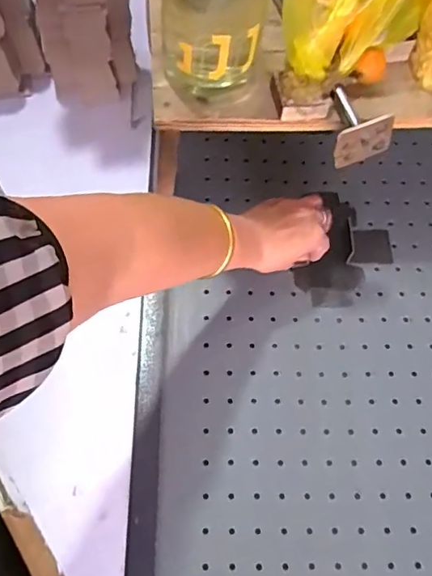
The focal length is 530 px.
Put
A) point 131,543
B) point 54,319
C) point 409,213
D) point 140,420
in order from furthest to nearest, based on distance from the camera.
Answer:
point 409,213
point 140,420
point 131,543
point 54,319

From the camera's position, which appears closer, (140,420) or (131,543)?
(131,543)

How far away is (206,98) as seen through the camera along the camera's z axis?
49.6cm

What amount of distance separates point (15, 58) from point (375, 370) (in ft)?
2.095

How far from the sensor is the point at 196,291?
1.993 ft

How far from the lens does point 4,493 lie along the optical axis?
1.714ft

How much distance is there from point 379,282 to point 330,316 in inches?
2.96

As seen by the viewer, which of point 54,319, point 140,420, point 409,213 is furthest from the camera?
point 409,213

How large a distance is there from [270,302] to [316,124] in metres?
0.202

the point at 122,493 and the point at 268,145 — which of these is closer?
the point at 122,493

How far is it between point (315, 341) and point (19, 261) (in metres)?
0.428

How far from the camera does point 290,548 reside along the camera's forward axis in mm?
499

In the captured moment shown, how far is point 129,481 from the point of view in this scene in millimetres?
530

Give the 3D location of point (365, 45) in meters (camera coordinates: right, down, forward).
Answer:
(0.135, -0.218, 0.493)

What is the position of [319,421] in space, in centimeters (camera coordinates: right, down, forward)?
(10.8, 14.1, 55.4)

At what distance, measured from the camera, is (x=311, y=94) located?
0.486 meters

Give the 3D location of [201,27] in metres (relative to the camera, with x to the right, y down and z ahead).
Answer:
(-0.013, -0.237, 0.497)

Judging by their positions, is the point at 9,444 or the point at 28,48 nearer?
the point at 9,444

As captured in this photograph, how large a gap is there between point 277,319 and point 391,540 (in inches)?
9.80

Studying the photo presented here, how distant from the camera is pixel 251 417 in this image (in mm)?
548

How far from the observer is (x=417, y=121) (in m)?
0.512

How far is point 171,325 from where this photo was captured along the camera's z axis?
1.950 ft

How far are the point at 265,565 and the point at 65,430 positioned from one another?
0.238 m
